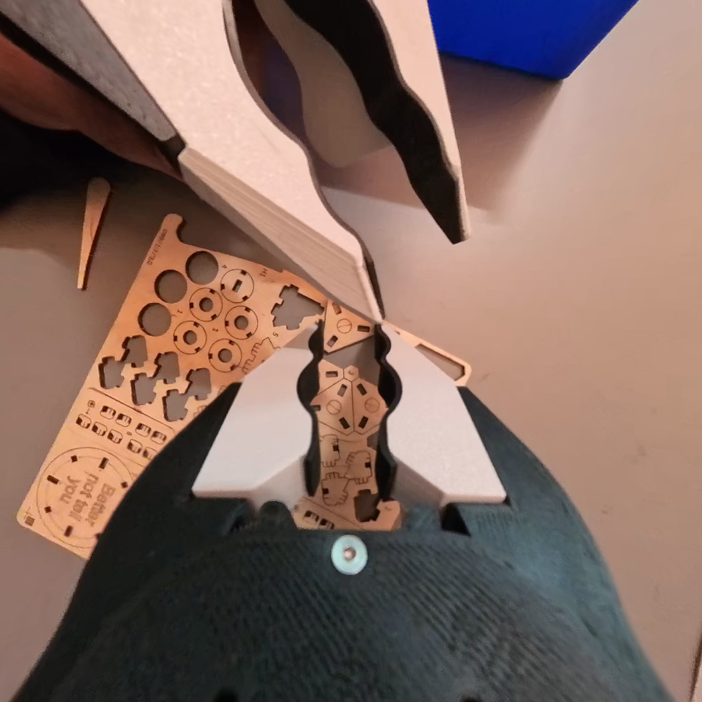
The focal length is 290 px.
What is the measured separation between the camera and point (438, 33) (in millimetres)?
145

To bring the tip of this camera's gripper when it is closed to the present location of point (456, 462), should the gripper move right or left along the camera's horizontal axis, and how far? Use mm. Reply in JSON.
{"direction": "right", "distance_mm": 25}

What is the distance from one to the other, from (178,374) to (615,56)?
0.936 feet

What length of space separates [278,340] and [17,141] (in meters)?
0.13

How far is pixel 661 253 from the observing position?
0.506 ft

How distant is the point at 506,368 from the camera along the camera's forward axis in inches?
6.17

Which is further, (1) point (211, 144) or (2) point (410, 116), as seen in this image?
(2) point (410, 116)

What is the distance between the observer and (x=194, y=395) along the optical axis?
160 mm

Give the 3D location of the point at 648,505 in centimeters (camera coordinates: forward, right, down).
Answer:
(15.5, 15.7, 8.1)

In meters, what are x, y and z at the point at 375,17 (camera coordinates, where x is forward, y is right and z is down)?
(0.073, 0.006, -0.083)

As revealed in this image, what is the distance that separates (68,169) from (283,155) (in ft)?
0.57

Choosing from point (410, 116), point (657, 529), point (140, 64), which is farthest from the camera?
point (657, 529)

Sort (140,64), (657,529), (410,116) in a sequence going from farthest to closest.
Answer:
1. (657,529)
2. (410,116)
3. (140,64)

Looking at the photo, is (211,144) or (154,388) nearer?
(211,144)

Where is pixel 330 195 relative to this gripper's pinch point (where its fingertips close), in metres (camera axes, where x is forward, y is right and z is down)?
(0.006, -0.011, -0.069)

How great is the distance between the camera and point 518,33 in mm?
135

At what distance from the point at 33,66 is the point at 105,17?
0.05 meters

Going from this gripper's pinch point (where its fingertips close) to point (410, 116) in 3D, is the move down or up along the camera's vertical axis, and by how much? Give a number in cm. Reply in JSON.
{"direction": "up", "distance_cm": 5.2}

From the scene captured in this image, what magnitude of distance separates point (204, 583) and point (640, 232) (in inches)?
8.97

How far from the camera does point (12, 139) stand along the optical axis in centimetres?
11.8

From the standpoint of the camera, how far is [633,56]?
154 millimetres

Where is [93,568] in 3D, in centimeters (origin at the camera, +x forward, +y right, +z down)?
(5.1, -4.5, 3.8)

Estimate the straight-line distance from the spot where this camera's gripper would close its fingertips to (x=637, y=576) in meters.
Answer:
0.20

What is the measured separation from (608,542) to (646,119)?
0.22 m

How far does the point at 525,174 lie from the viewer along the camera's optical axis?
0.16 m

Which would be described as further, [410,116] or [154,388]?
[154,388]

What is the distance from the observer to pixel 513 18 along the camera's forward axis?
13.0cm
